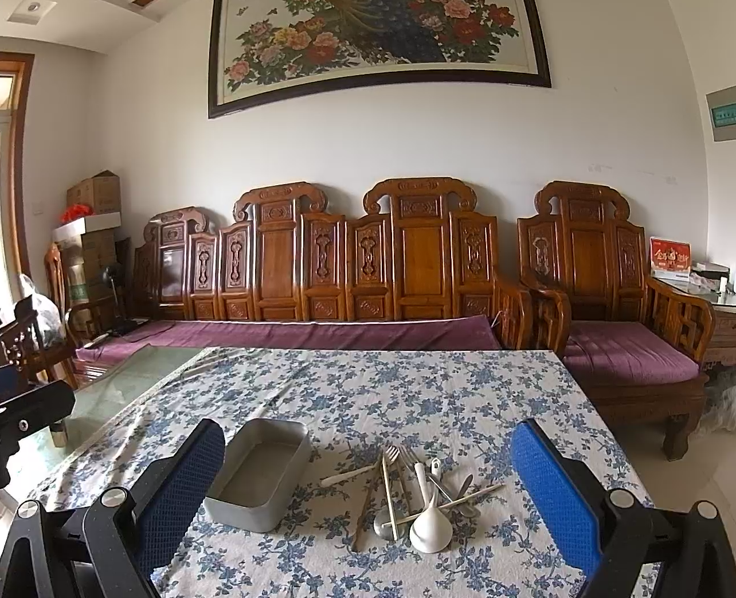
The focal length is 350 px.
**Question:** Depth estimate for the point at (417, 515), please. Report lengths in metres. No need to be exact. Digits only.
**Answer:** 0.4

**Question:** Between the point at (417, 515) and the point at (494, 299), what's the distance, in metres? No need to be exact. Digits only.
**Answer:** 1.2

**Question:** Is the point at (142, 132) at a shallower depth than the point at (548, 421)?
**Answer:** Nope

**Question:** For the point at (481, 558) and the point at (286, 119), which is farther from the camera?
**Answer:** point at (286, 119)

**Question:** I need to know if the point at (438, 287) is closer than 2 m to the camera.
**Answer:** Yep

**Question:** Length of the straight line joining the point at (438, 287) and the point at (142, 132), in metres? No need to be exact. Digits only.
**Answer:** 2.1

